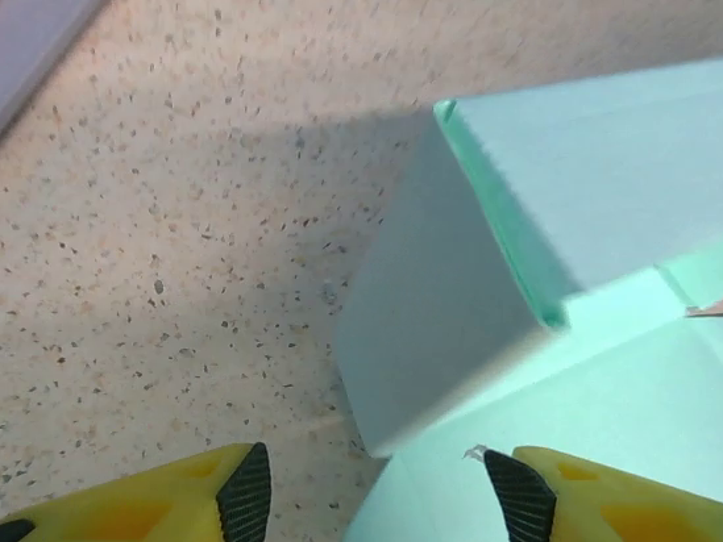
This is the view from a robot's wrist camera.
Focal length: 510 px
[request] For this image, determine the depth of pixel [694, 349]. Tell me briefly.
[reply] Somewhere near 20.2 centimeters.
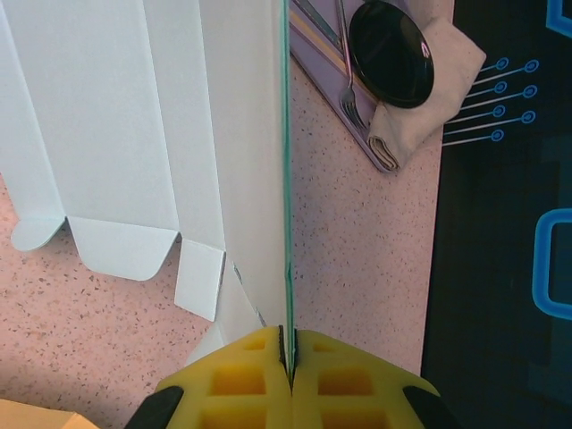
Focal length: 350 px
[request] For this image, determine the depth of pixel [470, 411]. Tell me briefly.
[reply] Somewhere near 48.2 centimeters.
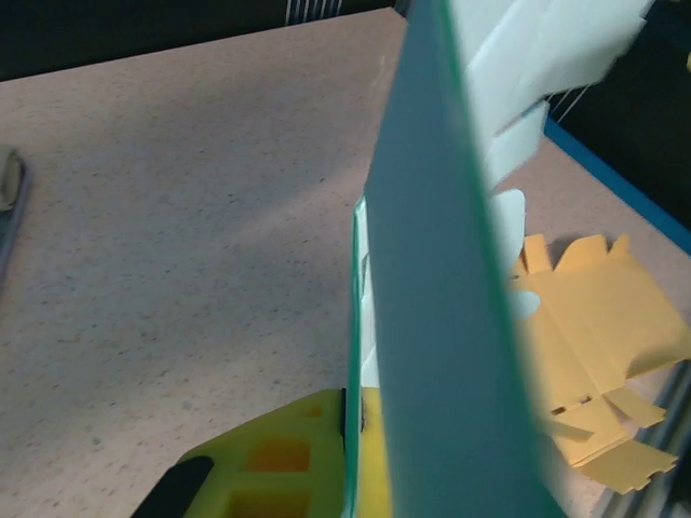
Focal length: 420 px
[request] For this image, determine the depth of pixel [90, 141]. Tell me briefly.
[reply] Somewhere near 44.3 centimeters.
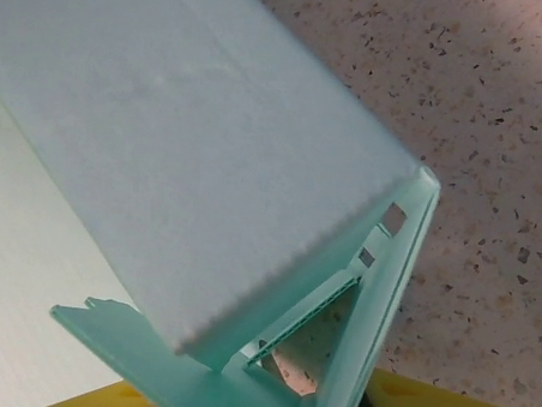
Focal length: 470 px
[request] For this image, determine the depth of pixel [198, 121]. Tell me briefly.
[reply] Somewhere near 6.5 centimeters.
